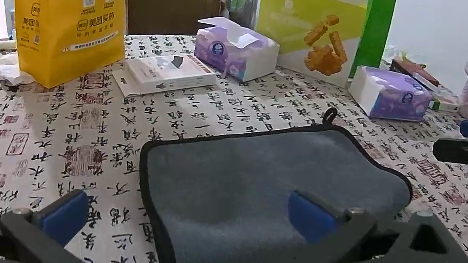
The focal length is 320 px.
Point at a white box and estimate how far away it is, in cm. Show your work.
Location: (154, 74)
Opposite edges: (116, 79), (207, 66)
Span in pixels = sqrt((207 - 116)**2 + (79 - 66)**2) = 92 px
Actual span ~ 15.6 cm
Distance = focal length * actual span / span in pixels = 320 * 15.6 / 92 = 54.3 cm
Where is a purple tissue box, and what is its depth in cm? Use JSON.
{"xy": [384, 93], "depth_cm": 45.9}
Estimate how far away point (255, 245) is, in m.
0.241
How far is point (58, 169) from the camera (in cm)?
33.0
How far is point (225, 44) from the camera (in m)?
0.547
